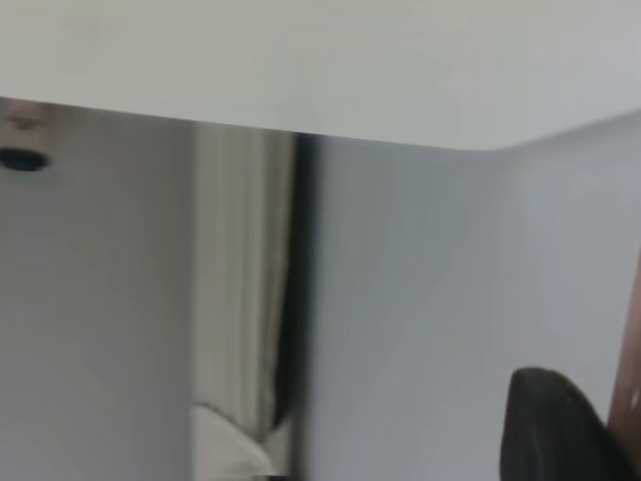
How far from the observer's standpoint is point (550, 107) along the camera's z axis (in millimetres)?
545

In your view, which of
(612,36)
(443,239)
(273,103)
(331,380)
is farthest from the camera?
(331,380)

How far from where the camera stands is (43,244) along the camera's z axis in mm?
1529

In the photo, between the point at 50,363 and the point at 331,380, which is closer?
the point at 331,380

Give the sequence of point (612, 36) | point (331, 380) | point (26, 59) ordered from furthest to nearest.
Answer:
point (331, 380) > point (26, 59) > point (612, 36)

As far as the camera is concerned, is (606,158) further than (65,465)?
No

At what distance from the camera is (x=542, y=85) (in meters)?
0.491

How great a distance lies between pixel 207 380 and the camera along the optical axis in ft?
4.640

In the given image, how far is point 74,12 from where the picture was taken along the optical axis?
39.4 centimetres

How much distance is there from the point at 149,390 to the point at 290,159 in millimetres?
593

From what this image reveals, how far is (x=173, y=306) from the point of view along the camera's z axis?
1568mm

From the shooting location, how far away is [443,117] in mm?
583

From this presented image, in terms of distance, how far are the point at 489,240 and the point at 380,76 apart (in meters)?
0.292

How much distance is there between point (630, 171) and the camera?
559 mm

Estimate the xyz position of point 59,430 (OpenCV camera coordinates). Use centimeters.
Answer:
(-50.2, 36.7, 148.6)

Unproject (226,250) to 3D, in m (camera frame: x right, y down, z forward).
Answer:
(-0.163, 0.018, 1.339)

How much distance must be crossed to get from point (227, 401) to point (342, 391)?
0.347 meters

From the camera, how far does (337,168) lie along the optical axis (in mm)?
1127

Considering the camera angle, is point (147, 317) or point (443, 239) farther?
point (147, 317)

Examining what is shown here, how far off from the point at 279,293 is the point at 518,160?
676 mm

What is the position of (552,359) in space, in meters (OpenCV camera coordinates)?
(0.186, 0.096, 0.633)

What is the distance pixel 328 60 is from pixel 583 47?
5.48 inches

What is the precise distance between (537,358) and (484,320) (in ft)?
0.290
